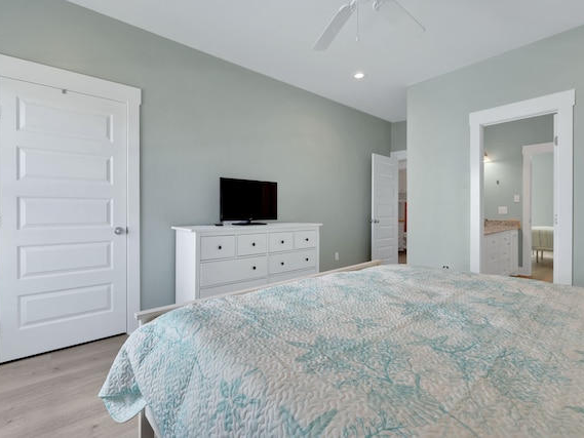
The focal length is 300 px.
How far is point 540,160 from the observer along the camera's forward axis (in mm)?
6784

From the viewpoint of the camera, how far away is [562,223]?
268 cm

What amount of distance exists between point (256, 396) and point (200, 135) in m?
2.83

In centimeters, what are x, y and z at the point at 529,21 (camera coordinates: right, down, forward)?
(199, -166, 252)

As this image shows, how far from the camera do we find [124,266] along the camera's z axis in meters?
2.59

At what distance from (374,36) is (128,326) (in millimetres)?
3395

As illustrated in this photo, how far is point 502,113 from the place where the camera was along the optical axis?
3039 millimetres

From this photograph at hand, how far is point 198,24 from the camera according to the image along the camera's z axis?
8.43 ft

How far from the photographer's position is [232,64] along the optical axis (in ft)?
10.7

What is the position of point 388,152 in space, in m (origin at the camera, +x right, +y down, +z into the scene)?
(1.72, -1.19, 5.36)

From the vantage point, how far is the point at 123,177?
8.47ft

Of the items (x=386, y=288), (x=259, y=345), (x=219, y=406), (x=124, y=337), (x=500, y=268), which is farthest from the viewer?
(x=500, y=268)

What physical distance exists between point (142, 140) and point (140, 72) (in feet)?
1.97

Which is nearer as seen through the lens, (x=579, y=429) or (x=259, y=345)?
(x=579, y=429)

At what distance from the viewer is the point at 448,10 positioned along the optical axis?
7.79 feet

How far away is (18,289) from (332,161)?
3.68m

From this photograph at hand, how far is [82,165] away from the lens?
2.40 m

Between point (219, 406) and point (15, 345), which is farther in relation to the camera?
point (15, 345)

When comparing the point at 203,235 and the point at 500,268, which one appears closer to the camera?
the point at 203,235

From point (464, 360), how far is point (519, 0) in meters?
2.81

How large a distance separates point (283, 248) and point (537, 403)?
2646mm

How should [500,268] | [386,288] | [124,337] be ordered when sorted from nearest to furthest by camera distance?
[386,288] → [124,337] → [500,268]

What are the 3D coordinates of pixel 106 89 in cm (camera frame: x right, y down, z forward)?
(-154, -107, 248)
